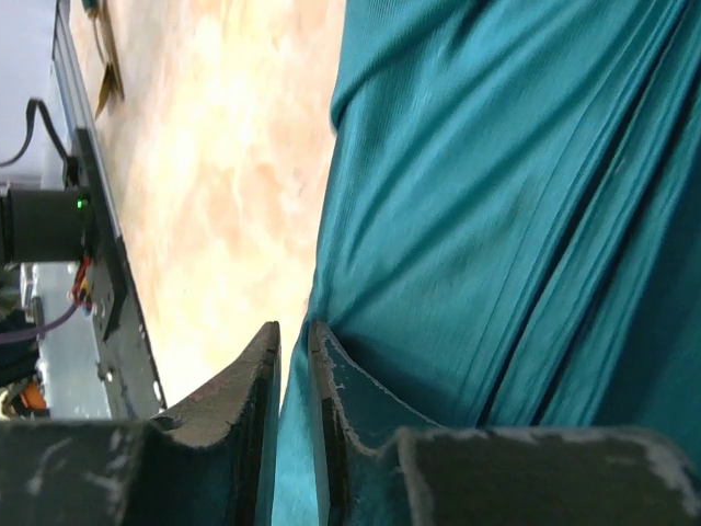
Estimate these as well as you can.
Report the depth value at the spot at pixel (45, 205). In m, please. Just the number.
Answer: 0.355
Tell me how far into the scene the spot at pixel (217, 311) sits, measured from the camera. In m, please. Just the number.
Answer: 0.217
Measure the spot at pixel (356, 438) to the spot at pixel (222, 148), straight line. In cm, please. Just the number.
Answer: 16.8
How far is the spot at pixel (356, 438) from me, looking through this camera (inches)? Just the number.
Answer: 2.6
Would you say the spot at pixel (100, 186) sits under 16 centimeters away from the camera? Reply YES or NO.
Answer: NO
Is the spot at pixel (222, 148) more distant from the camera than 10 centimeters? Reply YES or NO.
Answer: YES
